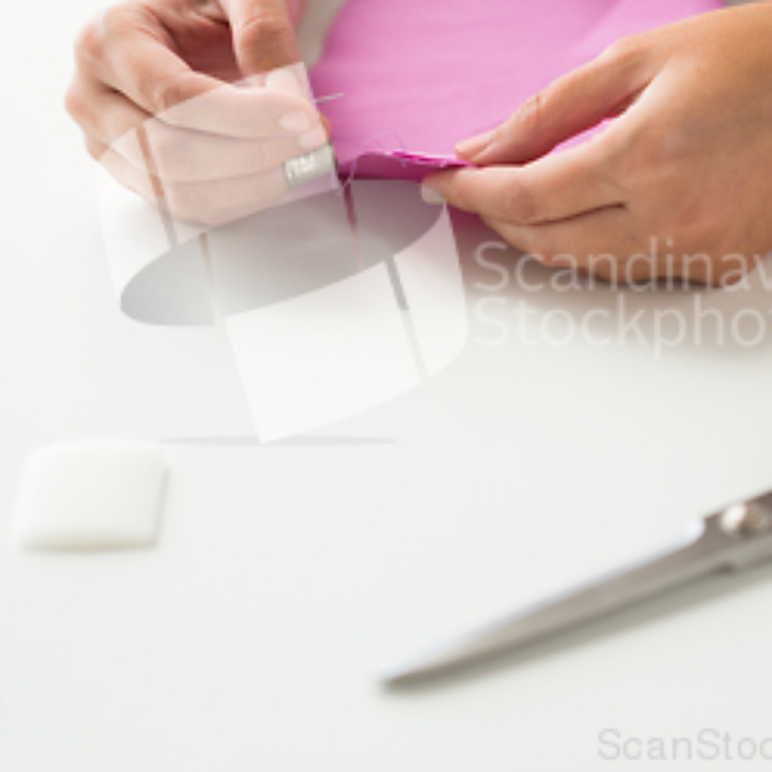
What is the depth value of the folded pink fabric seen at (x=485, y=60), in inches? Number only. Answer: 24.7
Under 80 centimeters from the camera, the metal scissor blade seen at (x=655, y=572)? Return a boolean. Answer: True
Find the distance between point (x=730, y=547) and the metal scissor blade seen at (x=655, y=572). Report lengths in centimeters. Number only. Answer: 2.0
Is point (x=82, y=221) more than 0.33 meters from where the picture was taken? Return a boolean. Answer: True
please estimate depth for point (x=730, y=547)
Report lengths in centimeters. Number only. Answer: 41.6
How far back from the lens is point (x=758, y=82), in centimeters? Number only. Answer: 50.4
